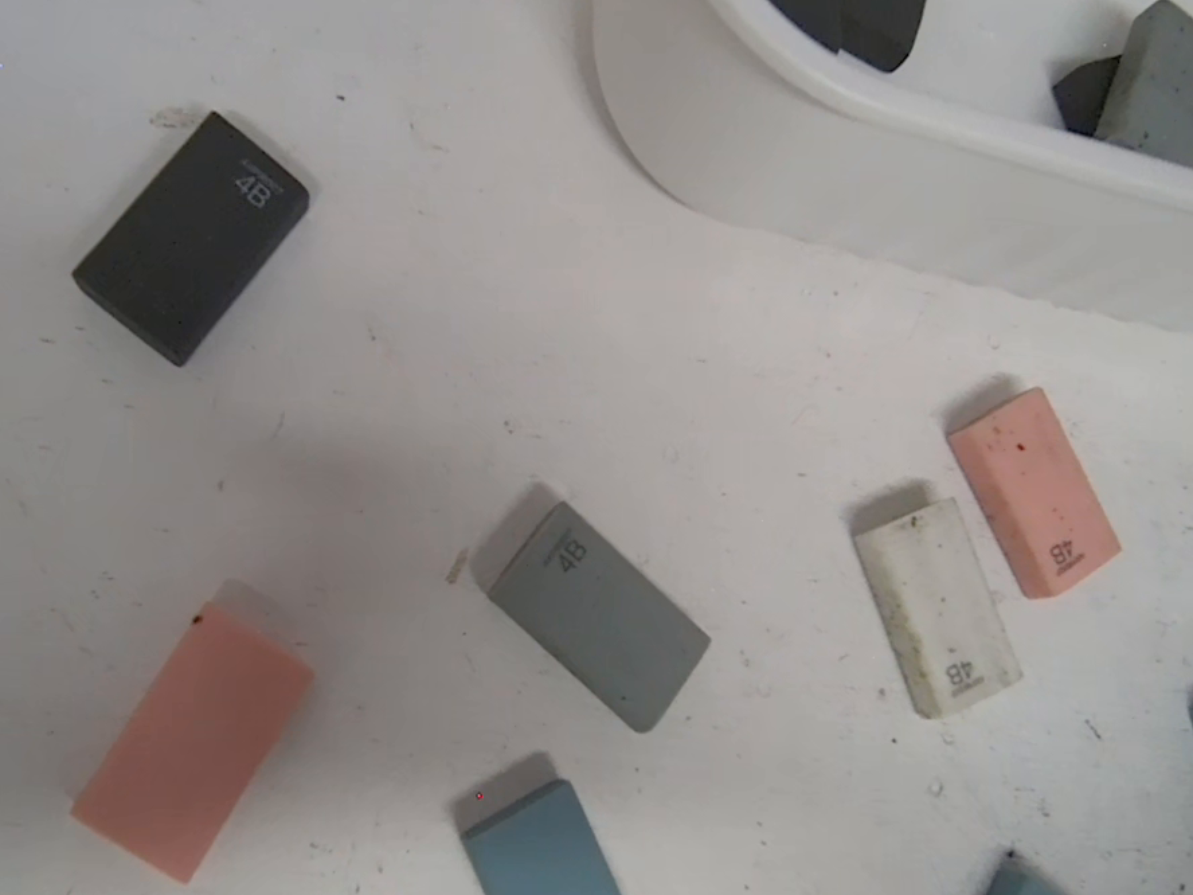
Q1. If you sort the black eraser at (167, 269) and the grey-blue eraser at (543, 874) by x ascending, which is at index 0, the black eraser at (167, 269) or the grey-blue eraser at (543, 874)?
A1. the black eraser

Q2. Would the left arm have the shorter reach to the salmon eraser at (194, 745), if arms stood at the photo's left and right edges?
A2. yes

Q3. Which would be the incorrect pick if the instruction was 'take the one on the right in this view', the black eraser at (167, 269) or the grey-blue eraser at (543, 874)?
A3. the black eraser

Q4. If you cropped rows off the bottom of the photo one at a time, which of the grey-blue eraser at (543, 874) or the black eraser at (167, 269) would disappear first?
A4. the grey-blue eraser

